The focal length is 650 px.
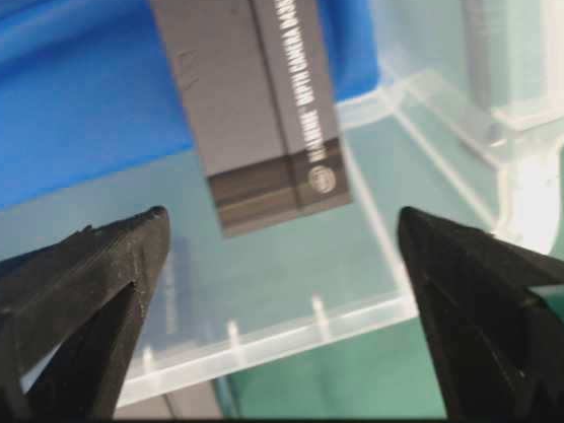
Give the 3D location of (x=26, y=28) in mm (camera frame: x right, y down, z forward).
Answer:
(-115, -82, 286)

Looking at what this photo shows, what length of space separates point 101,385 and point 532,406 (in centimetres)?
8.1

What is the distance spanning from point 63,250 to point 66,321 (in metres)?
0.02

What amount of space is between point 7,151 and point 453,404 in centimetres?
25.3

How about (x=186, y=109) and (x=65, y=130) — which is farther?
(x=65, y=130)

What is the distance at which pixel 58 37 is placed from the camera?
0.951ft

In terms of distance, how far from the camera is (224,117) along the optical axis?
8.81 inches

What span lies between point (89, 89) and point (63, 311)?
208mm

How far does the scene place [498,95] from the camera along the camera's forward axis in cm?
20.7

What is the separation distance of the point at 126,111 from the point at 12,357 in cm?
22.6

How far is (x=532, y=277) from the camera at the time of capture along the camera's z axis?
112 mm

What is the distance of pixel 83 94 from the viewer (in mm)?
302

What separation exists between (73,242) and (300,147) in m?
0.12

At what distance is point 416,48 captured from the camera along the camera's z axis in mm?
279

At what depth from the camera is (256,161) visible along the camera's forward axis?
0.768 feet

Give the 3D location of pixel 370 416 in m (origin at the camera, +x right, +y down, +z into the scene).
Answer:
(0.067, 0.154, 0.489)

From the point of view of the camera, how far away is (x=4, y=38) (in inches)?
11.28

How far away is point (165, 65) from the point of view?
0.30 metres

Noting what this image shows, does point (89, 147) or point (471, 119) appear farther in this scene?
point (89, 147)

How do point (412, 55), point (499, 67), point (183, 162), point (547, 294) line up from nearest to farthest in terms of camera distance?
point (547, 294) → point (499, 67) → point (412, 55) → point (183, 162)

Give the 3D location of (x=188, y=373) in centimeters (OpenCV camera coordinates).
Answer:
(-3.2, 5.5, 21.8)

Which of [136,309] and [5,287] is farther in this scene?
[136,309]

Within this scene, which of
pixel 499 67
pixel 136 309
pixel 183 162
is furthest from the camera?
pixel 183 162
